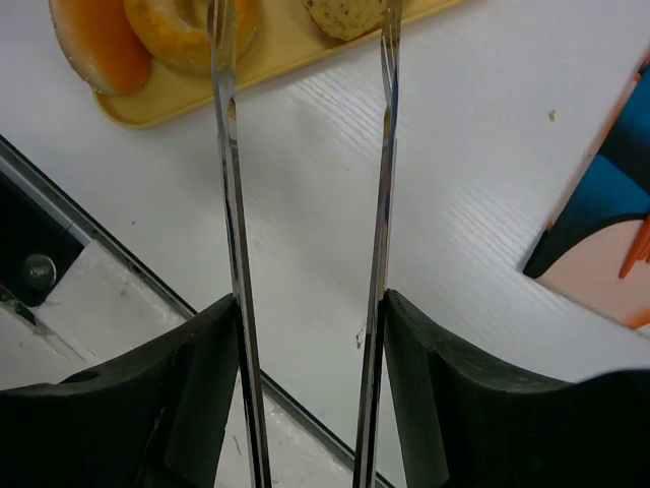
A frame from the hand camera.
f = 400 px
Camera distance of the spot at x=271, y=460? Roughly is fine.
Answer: 32 cm.
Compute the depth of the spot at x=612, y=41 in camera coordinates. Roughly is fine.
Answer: 26 cm.
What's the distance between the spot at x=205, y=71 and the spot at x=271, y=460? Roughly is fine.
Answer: 29 cm.
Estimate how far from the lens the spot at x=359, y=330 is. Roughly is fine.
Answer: 30 cm.
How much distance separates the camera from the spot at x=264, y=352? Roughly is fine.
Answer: 31 cm.
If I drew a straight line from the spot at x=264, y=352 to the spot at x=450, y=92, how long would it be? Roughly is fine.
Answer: 23 cm.
